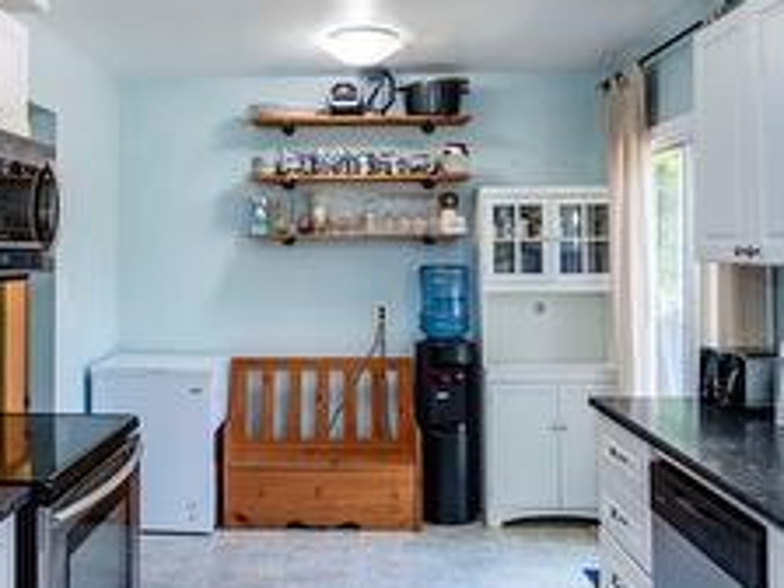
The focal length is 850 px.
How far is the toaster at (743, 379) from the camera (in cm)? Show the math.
Edge pixels: (698, 377), (776, 377)
Real size ≈ 24.7 cm
Size in pixels = 776 - 698 = 78 px
Depth = focal length · real size / size in pixels = 850 · 24.7 / 78 = 269.2 cm
